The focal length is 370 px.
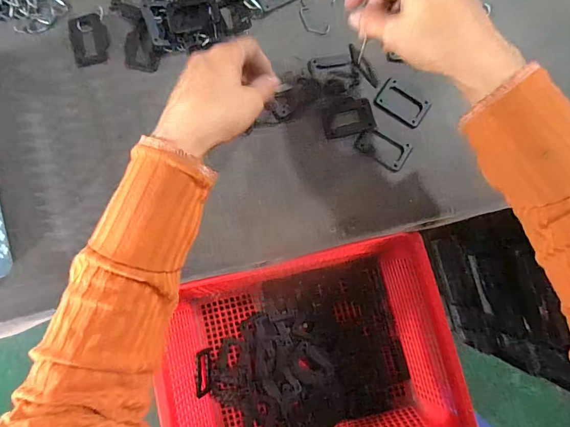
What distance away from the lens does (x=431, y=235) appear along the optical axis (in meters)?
0.861

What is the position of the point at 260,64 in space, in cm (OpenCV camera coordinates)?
(-2.0, -12.6, 31.4)

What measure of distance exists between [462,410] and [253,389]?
235 mm

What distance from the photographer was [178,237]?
0.860 ft

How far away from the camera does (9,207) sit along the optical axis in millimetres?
369

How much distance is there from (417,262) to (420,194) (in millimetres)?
76

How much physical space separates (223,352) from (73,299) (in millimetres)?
263

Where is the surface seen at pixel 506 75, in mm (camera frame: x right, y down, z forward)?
(140, -88, 235)

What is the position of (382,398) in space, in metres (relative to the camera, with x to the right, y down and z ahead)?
(0.121, 0.230, 0.462)

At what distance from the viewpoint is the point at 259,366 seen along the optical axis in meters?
0.465

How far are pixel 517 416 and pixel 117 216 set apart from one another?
1082mm

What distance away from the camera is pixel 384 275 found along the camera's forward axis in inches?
19.03

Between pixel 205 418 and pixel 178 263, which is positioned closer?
pixel 178 263

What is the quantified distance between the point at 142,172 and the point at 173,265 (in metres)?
0.070

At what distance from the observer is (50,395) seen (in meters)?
0.228

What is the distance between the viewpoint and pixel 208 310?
18.92 inches

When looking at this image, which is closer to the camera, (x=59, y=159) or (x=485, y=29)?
(x=485, y=29)

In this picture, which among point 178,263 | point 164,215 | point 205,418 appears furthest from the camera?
point 205,418

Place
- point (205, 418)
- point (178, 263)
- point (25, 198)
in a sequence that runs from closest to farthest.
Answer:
point (178, 263)
point (25, 198)
point (205, 418)

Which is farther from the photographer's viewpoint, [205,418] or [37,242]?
[205,418]

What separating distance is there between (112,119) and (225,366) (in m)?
0.318

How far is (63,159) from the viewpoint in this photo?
37.7 cm

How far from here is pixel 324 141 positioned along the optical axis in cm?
38.0
